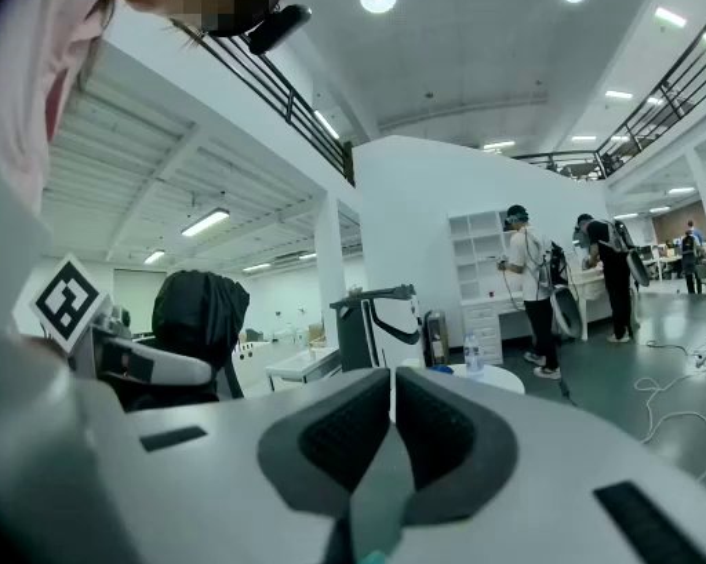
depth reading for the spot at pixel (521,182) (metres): 2.17
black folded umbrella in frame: N.
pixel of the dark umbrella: Can't see any dark umbrella.
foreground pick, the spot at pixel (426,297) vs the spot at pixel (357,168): spot at pixel (426,297)
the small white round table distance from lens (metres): 0.68
